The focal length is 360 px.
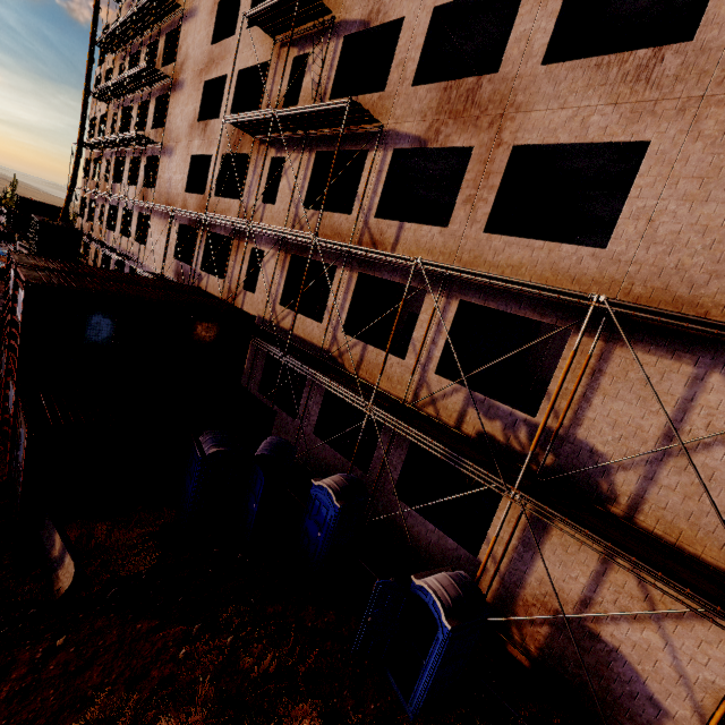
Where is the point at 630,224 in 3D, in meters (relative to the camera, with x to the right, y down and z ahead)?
(5.55, -2.85, 7.52)

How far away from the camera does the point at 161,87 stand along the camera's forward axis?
82.6 ft

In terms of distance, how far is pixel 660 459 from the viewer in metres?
7.07

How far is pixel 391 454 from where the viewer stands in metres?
11.3

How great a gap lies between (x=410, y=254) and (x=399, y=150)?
11.7 ft

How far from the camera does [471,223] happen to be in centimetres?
980

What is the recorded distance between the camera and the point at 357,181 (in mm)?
16547

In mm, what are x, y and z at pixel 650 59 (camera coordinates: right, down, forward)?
(5878, -6178, 7391)

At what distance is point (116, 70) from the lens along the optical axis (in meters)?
32.6

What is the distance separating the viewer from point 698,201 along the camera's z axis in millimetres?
6844

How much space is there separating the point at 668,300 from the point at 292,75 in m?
16.6

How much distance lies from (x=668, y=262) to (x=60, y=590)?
1342 centimetres

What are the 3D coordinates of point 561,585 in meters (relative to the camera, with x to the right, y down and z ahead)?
(4.45, 4.98, 8.11)

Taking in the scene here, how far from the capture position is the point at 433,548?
10.2 meters

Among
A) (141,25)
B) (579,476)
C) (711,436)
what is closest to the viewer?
(711,436)

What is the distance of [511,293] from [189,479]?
9.48 m

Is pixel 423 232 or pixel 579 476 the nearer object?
pixel 579 476

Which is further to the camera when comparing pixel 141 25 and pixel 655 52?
pixel 141 25

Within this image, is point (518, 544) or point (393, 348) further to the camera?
point (393, 348)

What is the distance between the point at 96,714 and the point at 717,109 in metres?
14.7

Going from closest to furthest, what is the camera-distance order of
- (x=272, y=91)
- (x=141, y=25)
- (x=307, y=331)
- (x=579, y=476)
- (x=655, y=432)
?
(x=655, y=432) < (x=579, y=476) < (x=307, y=331) < (x=272, y=91) < (x=141, y=25)

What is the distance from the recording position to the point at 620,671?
7371 mm

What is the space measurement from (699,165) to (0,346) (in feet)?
63.6
